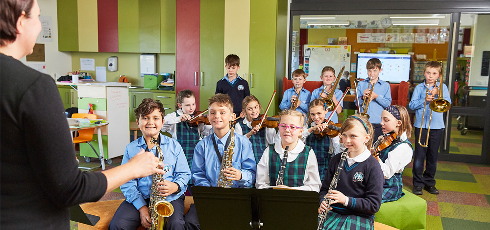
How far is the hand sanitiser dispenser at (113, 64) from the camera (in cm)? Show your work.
Opposite edges: (112, 56), (112, 71)
True size ≈ 29.7 cm
Size in pixels = 71 − 56 = 15 px
Focal length ≈ 360 px
Depth = focal length × true size / size in pixels = 360 × 29.7 / 15 = 712.8 cm
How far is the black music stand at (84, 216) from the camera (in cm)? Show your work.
Opposite edges: (69, 210), (100, 219)
True size ≈ 15.2 cm
Size in pixels = √((100 − 69)² + (219 − 210)²) = 32 px
Depth = focal length × true size / size in pixels = 360 × 15.2 / 32 = 171.0 cm
